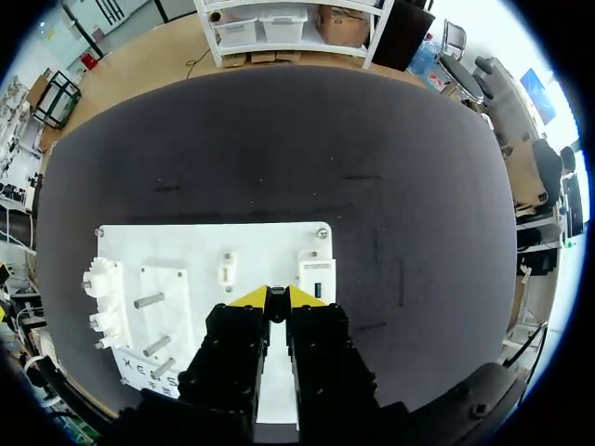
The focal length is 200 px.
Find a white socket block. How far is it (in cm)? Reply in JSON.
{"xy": [316, 269], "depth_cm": 15.2}
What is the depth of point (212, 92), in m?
0.212
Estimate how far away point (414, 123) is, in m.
0.209
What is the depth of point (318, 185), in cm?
19.2
